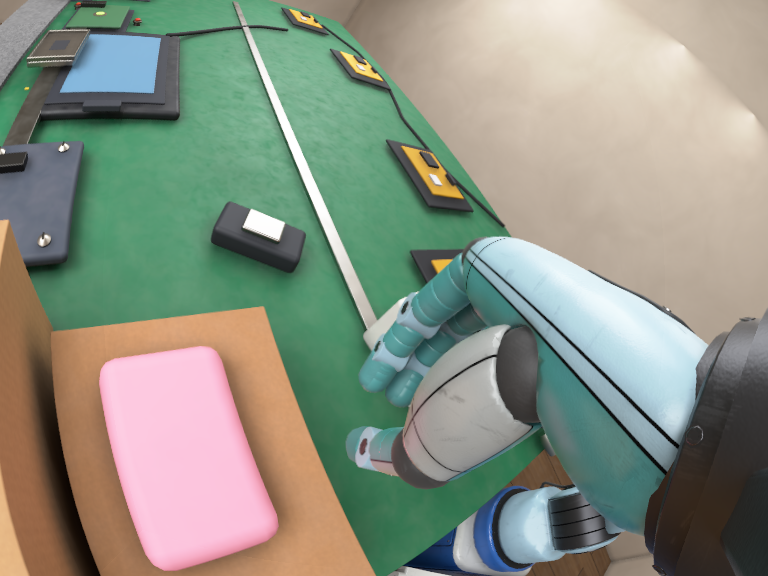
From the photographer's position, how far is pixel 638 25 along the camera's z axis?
1.202 m

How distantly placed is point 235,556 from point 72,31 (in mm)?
1232

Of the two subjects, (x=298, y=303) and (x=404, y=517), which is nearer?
(x=404, y=517)

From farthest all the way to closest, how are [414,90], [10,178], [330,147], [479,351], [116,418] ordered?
[414,90] > [330,147] > [10,178] > [116,418] > [479,351]

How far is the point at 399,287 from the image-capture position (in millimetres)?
753

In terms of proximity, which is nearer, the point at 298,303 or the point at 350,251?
the point at 298,303

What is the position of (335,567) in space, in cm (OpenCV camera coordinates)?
(-4.9, 28.4, 28.4)

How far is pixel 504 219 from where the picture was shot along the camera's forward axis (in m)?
2.077

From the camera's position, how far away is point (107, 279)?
42.3cm

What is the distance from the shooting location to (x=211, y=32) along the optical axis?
1.000 metres

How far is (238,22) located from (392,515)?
1775 mm

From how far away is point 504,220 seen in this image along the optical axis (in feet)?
6.816

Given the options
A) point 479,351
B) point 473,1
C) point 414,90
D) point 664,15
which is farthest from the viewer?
point 414,90

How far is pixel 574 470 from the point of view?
60mm

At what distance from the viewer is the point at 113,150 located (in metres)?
0.534

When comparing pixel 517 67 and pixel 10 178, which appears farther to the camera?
pixel 517 67

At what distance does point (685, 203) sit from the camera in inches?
49.26

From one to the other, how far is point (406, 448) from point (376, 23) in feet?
12.023

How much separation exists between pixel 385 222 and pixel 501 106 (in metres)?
1.662

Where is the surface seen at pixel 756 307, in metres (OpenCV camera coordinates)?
(1.716, 0.090, 1.001)

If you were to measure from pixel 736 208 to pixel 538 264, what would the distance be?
1.877 m

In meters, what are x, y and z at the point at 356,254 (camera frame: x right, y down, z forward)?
(-0.057, -0.070, 0.739)

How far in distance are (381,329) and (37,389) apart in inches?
19.56
